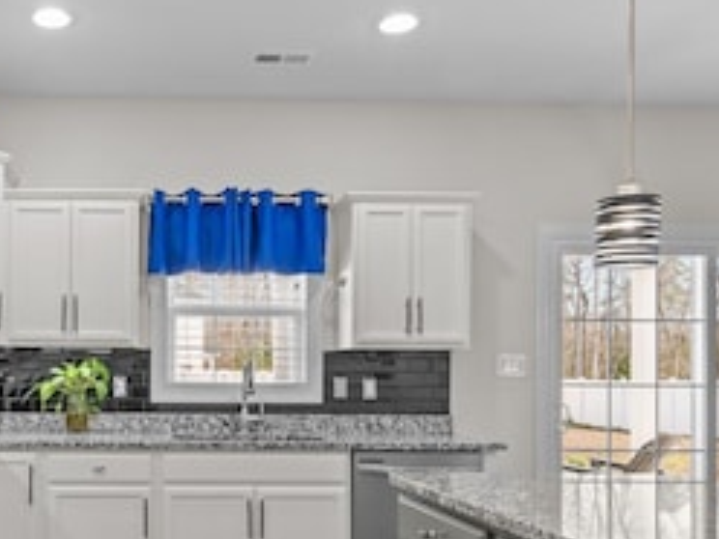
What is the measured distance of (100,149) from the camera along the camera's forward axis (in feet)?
15.9

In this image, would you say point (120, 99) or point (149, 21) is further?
point (120, 99)

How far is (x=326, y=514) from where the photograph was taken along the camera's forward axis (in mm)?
4236

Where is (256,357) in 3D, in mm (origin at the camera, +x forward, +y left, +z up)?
(4964, 570, -485)

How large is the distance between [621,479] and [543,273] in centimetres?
268

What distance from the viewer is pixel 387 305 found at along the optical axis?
4.84 meters

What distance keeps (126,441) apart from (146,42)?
184 centimetres

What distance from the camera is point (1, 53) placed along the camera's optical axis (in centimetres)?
418

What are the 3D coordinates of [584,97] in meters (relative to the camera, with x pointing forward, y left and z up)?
(5.45, -1.13, 0.89)

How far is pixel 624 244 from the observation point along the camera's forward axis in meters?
3.07

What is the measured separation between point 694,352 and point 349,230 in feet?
6.90

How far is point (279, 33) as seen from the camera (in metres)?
4.22

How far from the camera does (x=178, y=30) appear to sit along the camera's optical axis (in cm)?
408

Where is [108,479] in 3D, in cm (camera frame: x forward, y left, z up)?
(398, 115, -97)

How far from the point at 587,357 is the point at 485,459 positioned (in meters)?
1.11

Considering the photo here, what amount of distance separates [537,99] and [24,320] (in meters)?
3.03

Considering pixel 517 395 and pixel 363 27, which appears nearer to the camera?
pixel 363 27

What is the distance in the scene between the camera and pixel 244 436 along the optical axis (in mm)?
4485

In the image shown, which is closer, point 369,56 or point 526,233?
point 369,56

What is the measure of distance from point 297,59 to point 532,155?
1.59m

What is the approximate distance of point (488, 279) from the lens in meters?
5.34
